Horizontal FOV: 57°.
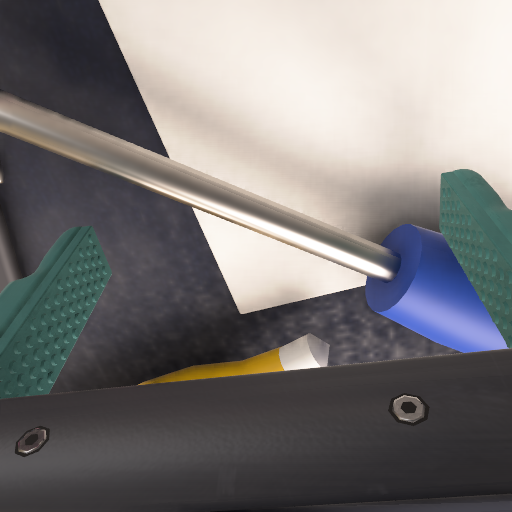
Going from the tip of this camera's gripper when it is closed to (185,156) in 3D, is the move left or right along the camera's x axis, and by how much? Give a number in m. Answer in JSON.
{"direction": "left", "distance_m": 0.028}

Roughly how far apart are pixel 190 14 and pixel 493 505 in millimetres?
148

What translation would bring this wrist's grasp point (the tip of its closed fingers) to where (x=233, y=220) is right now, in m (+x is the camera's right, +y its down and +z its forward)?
(-0.010, -0.002, 0.001)

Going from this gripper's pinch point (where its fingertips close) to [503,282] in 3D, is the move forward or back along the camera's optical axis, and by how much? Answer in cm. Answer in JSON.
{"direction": "back", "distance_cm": 5.0}

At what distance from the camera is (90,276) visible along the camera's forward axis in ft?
0.49

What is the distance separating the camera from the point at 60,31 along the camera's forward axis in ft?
0.50

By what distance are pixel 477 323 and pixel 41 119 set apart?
153mm

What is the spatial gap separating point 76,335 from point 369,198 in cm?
11.3

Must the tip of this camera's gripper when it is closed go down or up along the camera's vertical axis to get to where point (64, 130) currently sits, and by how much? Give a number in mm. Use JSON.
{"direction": "up", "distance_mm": 28}

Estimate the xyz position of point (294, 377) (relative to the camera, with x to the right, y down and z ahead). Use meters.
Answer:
(0.005, 0.017, 0.065)

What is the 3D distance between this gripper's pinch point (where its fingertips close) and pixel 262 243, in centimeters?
3.8

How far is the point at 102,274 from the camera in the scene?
0.515 feet

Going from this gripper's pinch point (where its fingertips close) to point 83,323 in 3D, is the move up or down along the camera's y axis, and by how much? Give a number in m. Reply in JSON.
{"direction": "down", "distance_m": 0.030}

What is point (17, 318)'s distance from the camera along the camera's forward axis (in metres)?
0.12

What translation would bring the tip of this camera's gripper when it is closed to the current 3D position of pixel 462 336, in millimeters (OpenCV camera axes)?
(69, 37, 9)

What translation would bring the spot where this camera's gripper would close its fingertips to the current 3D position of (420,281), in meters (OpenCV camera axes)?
(0.052, 0.018, 0.001)

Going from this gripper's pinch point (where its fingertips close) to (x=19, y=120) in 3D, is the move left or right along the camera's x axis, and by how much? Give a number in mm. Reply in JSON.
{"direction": "left", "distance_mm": 71}

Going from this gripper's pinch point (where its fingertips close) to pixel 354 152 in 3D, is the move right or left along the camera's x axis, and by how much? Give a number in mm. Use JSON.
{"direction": "right", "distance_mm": 33}

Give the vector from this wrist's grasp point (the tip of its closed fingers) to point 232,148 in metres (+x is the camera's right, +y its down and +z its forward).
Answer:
(-0.011, -0.029, 0.017)

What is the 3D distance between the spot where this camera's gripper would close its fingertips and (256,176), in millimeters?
30
